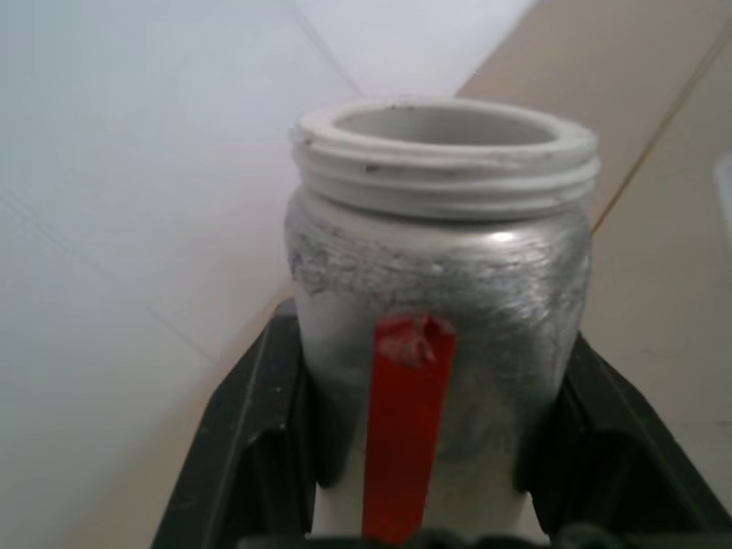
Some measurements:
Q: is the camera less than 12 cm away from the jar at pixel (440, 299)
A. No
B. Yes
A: B
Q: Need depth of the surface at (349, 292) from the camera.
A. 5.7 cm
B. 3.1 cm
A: A
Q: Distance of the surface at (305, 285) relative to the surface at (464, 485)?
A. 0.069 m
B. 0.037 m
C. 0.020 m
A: B
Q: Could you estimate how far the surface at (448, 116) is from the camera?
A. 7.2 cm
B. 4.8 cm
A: A
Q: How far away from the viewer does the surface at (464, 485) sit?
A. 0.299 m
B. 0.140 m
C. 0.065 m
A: C
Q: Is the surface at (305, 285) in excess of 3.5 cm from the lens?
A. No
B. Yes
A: B
